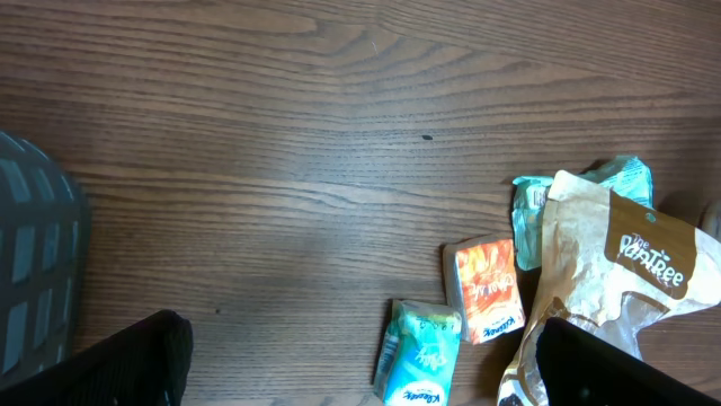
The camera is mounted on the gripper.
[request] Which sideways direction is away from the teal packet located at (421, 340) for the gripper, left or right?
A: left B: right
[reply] A
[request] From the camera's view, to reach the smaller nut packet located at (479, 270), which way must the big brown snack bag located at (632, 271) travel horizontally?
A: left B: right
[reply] A
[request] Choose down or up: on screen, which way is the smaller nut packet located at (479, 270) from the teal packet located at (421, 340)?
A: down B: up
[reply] B
